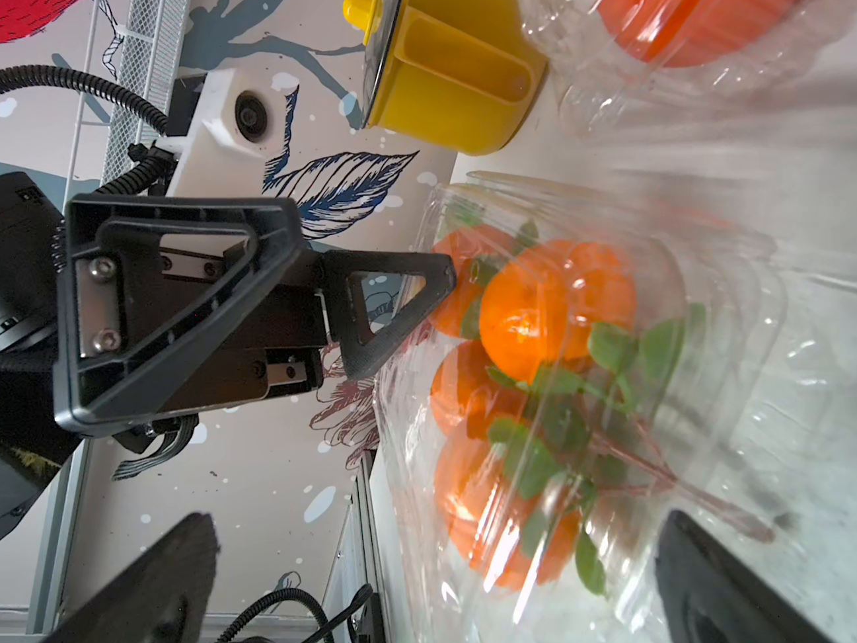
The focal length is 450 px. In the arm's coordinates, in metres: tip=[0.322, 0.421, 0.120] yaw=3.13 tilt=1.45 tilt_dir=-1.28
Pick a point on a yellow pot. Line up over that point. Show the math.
Yellow pot: pixel (453, 69)
Where the gripper would land: (791, 588)
Gap right in the picture ≈ -0.007 m
Gap up in the picture ≈ 0.263 m
Picture right, in the arm's axes = (cos(yaw), sin(yaw)) = (cos(3.13), sin(3.13)) = (-1.000, 0.012)
Picture up, in the arm's axes = (-sin(yaw), cos(yaw)) = (-0.012, -1.000)
Move = gap right × picture right + gap up × picture up = -0.007 × (-1.000, 0.012) + 0.263 × (-0.012, -1.000) = (0.004, -0.263) m
Target = tip + move = (0.322, 0.421) + (0.004, -0.263) = (0.326, 0.158) m
Length of the move = √(0.004² + (-0.263)²) = 0.263 m
Lined up before the move (within 0.02 m)? 0.263 ≥ 0.02, so no
